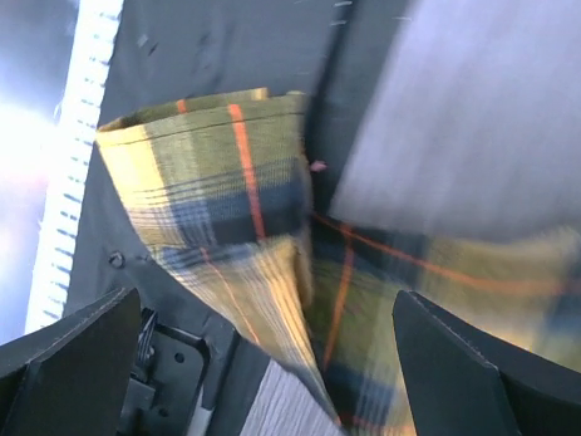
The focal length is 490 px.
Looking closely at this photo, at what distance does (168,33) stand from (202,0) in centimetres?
2.2

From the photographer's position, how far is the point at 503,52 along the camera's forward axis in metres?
0.212

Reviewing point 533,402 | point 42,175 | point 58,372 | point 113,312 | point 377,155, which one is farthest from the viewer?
point 42,175

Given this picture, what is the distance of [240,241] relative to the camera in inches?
7.77

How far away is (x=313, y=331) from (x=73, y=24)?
19.6 centimetres

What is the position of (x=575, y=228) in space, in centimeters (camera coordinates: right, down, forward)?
(11.5, 0.4, 20.1)

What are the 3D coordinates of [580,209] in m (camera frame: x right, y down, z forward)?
(0.127, -0.004, 0.218)

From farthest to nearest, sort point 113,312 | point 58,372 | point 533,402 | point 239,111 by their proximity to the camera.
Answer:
point 239,111 → point 113,312 → point 58,372 → point 533,402

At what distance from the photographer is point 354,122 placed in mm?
232

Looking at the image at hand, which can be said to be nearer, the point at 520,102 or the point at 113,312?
the point at 113,312

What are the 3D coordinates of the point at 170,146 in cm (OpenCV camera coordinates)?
(-4.8, -2.8, 19.4)

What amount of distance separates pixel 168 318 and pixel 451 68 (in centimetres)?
19.2

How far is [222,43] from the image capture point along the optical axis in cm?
23.5

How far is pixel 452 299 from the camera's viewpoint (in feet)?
0.668

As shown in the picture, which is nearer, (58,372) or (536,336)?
(58,372)

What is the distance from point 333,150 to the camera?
23.7 centimetres

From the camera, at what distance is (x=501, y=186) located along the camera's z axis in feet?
0.734

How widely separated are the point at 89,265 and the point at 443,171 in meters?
0.196

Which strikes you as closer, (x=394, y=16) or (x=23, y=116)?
(x=394, y=16)

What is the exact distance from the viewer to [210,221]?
7.80 inches

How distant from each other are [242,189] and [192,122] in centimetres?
3.2

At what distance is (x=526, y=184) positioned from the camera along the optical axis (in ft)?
0.726

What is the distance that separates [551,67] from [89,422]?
215mm
